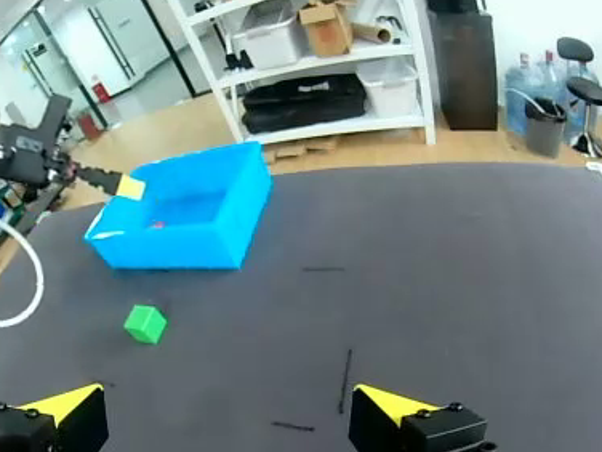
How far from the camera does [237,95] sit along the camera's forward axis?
212.2cm

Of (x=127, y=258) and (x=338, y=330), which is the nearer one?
(x=338, y=330)

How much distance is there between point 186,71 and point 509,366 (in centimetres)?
397.6

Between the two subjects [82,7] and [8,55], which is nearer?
[82,7]

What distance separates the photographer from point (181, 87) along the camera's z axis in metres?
3.58

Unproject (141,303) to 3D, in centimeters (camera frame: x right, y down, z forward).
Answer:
(-19.7, 9.5, 38.1)

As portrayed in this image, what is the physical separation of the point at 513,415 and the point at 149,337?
354 mm

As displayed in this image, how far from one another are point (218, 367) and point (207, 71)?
1788 mm

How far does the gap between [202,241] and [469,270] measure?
27.8 cm

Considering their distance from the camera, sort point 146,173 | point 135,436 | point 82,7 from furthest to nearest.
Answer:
1. point 82,7
2. point 146,173
3. point 135,436

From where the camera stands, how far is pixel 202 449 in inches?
9.10

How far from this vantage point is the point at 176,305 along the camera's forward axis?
0.37 metres

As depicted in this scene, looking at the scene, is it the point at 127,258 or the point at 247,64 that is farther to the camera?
the point at 247,64

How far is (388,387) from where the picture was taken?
244mm

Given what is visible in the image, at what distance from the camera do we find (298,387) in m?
0.26

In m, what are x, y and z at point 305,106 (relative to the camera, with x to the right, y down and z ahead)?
(0.041, -0.677, 1.847)

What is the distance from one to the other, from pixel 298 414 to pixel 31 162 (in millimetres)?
368

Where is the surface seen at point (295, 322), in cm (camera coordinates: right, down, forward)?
(-0.4, 9.1, 31.3)

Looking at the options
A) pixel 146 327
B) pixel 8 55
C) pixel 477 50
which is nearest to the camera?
pixel 146 327

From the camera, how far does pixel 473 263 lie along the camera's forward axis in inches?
12.21

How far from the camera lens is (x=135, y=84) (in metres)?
3.58

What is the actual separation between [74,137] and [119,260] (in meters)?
4.66

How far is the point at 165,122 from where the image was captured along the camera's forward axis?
318.9 cm
